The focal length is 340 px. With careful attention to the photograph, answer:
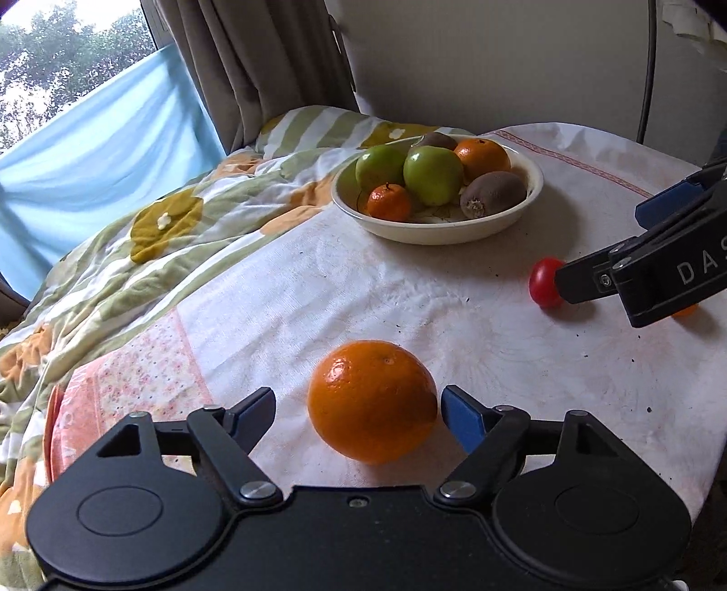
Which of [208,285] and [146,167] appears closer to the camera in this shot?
[208,285]

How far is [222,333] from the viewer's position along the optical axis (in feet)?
0.843

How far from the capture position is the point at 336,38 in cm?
107.7

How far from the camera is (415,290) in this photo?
0.241 metres

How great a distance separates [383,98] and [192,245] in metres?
0.980

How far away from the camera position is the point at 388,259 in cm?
27.0

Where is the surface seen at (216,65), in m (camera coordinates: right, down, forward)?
(-0.504, -0.883, 0.877)

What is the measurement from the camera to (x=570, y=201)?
277mm

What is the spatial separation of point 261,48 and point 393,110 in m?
0.585

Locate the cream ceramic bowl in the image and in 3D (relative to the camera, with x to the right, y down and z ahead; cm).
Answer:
(485,226), at (9.2, -6.5, 22.9)

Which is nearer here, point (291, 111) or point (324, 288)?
point (324, 288)

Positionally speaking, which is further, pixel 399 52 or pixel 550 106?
pixel 399 52

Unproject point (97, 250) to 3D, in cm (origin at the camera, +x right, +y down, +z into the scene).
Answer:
(-82.4, -20.5, 82.2)

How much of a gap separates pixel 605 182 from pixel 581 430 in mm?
356

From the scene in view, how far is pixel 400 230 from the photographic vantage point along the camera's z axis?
0.803 ft

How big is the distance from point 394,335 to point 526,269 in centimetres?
11.5

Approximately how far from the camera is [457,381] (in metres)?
0.186

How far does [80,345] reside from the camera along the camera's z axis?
57.8cm
